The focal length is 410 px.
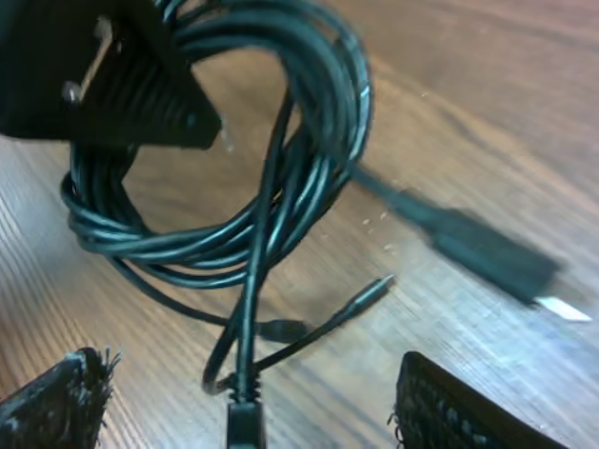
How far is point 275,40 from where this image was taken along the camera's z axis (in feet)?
0.462

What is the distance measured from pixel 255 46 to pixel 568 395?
0.697 feet

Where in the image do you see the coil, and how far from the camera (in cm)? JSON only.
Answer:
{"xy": [235, 237], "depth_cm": 11.9}

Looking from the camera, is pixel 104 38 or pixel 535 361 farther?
pixel 535 361

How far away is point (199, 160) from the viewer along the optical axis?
0.299 m

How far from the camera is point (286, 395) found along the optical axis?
0.232 metres

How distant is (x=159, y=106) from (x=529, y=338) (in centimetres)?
20.7

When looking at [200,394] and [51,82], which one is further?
[200,394]

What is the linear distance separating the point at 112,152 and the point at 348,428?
0.183m

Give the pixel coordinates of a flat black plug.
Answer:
(498,261)

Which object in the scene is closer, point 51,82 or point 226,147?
point 51,82

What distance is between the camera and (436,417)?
0.079 m

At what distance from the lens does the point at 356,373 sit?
0.228m

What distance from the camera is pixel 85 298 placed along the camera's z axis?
11.17 inches

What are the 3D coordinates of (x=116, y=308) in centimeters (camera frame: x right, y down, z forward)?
(-13.0, 6.0, 27.6)

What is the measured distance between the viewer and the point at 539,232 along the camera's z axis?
231 mm

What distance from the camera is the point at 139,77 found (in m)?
0.132

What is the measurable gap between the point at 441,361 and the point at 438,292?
0.036m

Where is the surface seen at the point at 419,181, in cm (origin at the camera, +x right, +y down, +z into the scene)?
(7.2, -2.6, 25.5)
